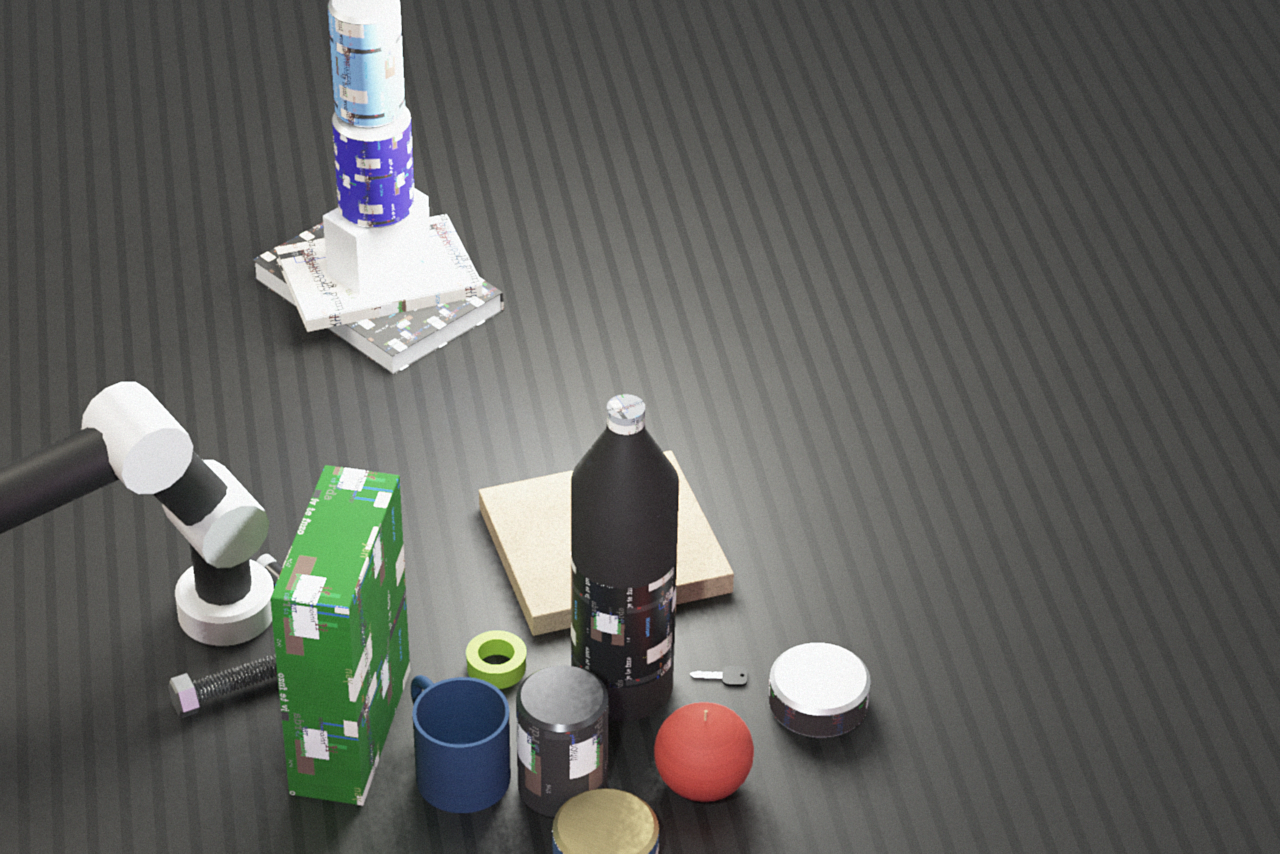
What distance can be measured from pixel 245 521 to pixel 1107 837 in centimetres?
76.2

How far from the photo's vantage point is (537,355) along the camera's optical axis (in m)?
2.762

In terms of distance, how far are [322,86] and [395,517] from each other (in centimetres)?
95.1

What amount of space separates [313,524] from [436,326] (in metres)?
0.550

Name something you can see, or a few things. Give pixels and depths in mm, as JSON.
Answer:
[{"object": "bottle", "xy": [625, 563], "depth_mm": 2271}]

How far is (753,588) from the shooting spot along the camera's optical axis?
8.253ft

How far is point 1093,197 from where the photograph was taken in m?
2.977

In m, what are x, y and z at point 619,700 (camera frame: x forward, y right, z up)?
(2.374, -0.017, -0.230)

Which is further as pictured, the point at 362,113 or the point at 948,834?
the point at 362,113

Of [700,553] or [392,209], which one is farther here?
[392,209]

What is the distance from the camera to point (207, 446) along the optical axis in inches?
104.40

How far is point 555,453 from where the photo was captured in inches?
104.38

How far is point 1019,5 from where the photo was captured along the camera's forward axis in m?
3.264

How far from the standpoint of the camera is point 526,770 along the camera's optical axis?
2283mm

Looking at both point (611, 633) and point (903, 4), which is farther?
point (903, 4)

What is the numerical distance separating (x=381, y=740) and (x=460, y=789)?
98mm

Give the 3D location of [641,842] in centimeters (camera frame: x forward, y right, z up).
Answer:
(224.1, 0.1, -33.0)

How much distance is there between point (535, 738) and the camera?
2.248 meters
